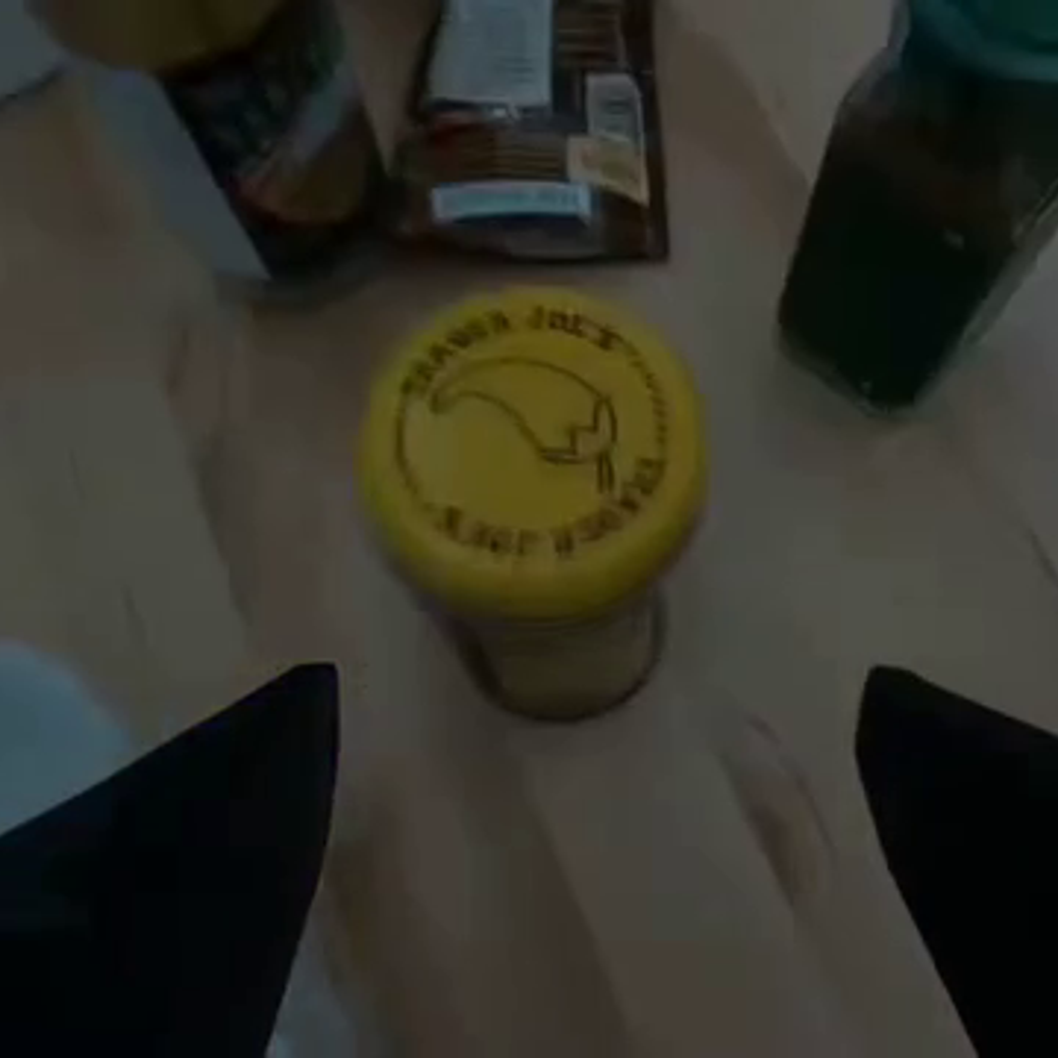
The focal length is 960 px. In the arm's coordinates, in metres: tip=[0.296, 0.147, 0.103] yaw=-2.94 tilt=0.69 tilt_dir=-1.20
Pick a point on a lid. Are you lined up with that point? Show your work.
Lid: at (533, 451)
Where the gripper would land if lowered straight down: (634, 778)
Gap right in the picture ~ -0.009 m
Gap up in the picture ~ 0.034 m
Picture right, in the arm's axes = (cos(yaw), sin(yaw)) = (cos(-2.94), sin(-2.94)) = (-0.980, -0.200)
Picture up, in the arm's axes = (-sin(yaw), cos(yaw)) = (0.200, -0.980)
Move = gap right * picture right + gap up * picture up = -0.009 * (-0.980, -0.200) + 0.034 * (0.200, -0.980) = (0.016, -0.032) m
New position = tip + move = (0.296, 0.147) + (0.016, -0.032) = (0.312, 0.115) m
Length of the move = sqrt(0.016**2 + (-0.032)**2) = 0.036 m
Lined up (within 0.02 m)? 0.036 >= 0.02, so no
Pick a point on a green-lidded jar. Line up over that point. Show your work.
Green-lidded jar: at (991, 104)
Where the gripper would land if lowered straight down: (634, 778)
Gap right in the picture ~ 0.063 m
Gap up in the picture ~ 0.097 m
Picture right, in the arm's axes = (cos(yaw), sin(yaw)) = (cos(-2.94), sin(-2.94)) = (-0.980, -0.200)
Picture up, in the arm's axes = (-sin(yaw), cos(yaw)) = (0.200, -0.980)
Move = gap right * picture right + gap up * picture up = 0.063 * (-0.980, -0.200) + 0.097 * (0.200, -0.980) = (-0.042, -0.108) m
New position = tip + move = (0.296, 0.147) + (-0.042, -0.108) = (0.254, 0.039) m
Length of the move = sqrt((-0.042)**2 + (-0.108)**2) = 0.116 m
Lined up before the move (within 0.02 m)? 0.116 >= 0.02, so no
